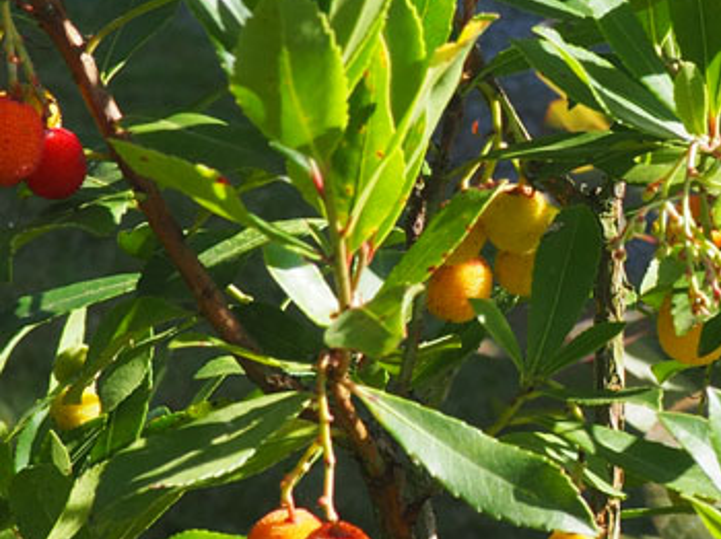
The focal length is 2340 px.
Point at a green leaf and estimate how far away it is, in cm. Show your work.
Position in the image: (483, 468)
Endpoints: (357, 393), (594, 529)
Apparent size = √((594 − 357)² + (529 − 393)²) = 273 px
True size ≈ 6.1 cm
Depth = focal length × true size ÷ apparent size = 2340 × 6.1 ÷ 273 = 52.3 cm
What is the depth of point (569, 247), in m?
0.611
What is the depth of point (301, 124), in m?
0.473
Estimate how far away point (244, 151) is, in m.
0.537
